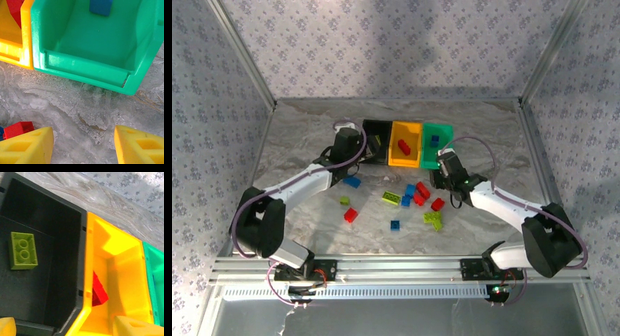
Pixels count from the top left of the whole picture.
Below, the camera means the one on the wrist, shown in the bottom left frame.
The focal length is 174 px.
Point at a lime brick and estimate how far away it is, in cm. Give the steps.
Position in the image: (22, 250)
Opposite edges: (23, 232), (23, 269)
Apparent size = 269 − 232 = 37 px
Physical size ≈ 5.1 cm
Depth = focal length × physical size ÷ apparent size = 174 × 5.1 ÷ 37 = 24.0 cm
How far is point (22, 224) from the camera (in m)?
0.27
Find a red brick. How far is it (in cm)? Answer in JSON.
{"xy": [98, 294], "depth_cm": 26.3}
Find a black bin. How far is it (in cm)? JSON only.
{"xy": [54, 265], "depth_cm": 26.6}
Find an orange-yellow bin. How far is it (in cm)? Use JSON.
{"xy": [129, 283], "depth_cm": 28.3}
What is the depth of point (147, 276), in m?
0.27
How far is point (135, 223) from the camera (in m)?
0.46
